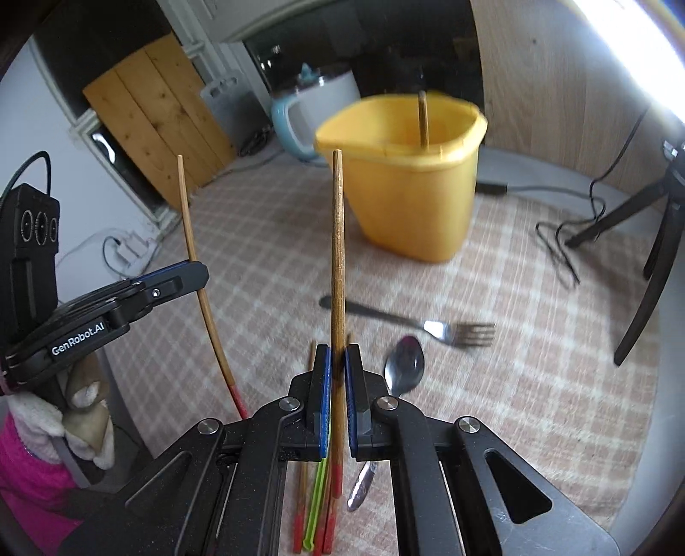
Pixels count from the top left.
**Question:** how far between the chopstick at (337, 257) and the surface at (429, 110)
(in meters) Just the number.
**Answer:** 0.199

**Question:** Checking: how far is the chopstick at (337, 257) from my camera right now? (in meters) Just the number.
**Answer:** 0.129

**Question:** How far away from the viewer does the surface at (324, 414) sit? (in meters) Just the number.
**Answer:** 0.074

